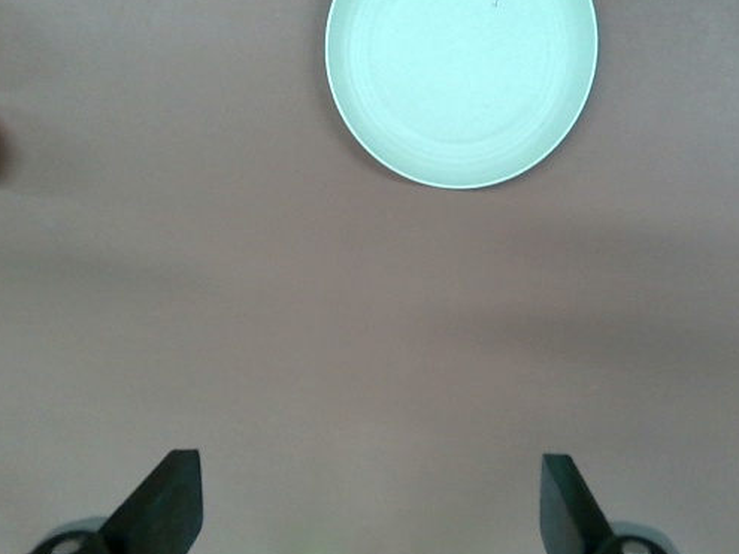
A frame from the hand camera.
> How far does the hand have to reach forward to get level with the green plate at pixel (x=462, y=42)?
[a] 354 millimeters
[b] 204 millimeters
a
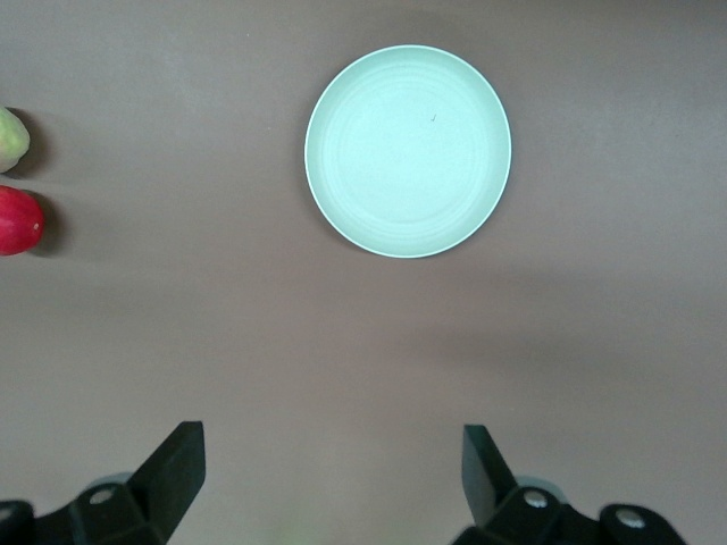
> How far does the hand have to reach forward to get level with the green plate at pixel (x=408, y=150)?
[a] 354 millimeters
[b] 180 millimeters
a
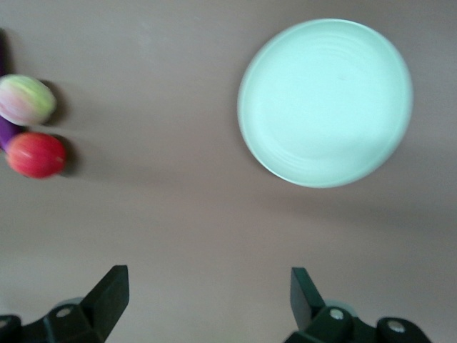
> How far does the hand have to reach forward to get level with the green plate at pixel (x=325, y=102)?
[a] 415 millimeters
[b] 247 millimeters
b
